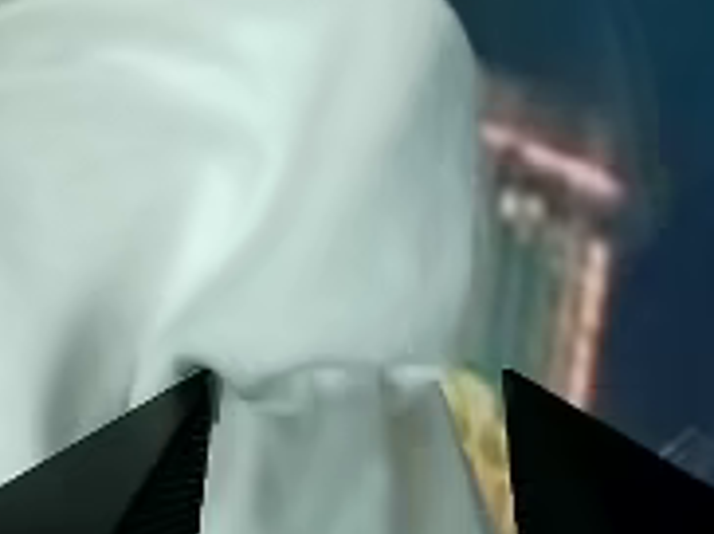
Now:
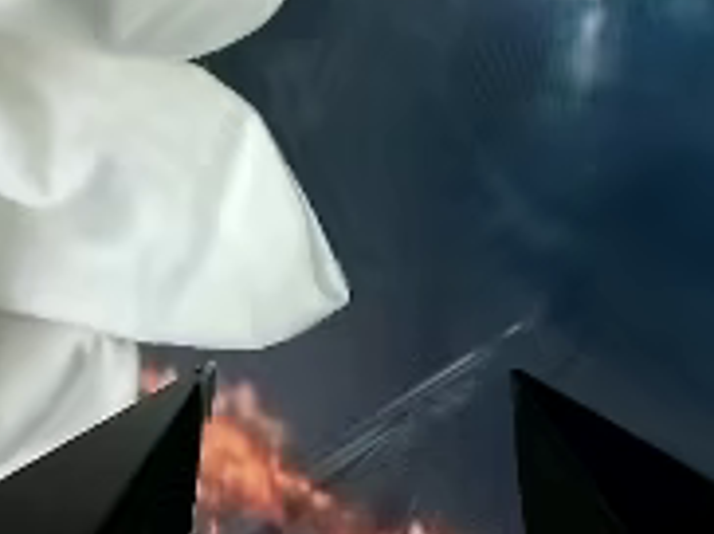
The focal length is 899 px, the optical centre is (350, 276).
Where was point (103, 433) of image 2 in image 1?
on the gripper
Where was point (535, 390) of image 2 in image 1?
on the gripper
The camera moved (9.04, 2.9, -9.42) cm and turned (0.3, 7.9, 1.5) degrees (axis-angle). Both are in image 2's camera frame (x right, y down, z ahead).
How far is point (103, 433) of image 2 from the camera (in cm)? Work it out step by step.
In image 1: it moves with the camera, so can't triangulate
Depth ≈ 15.7 cm
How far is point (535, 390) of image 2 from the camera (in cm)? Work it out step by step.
In image 1: it moves with the camera, so can't triangulate
Depth ≈ 18.3 cm
